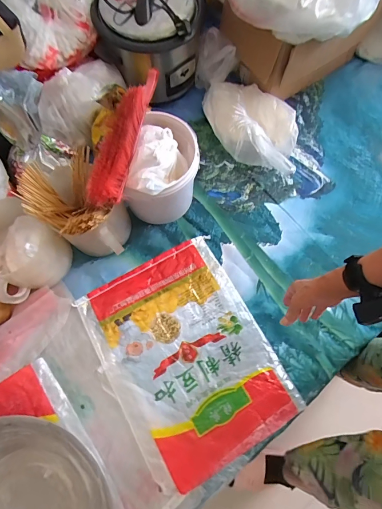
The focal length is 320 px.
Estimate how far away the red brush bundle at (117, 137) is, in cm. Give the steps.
Endpoints: (149, 70), (108, 207)
Actual size ≈ 29.7 cm
Apparent size = √((149 - 108)² + (207 - 70)²) = 143 px
Depth = focal length × actual size / apparent size = 320 × 29.7 / 143 = 66.5 cm
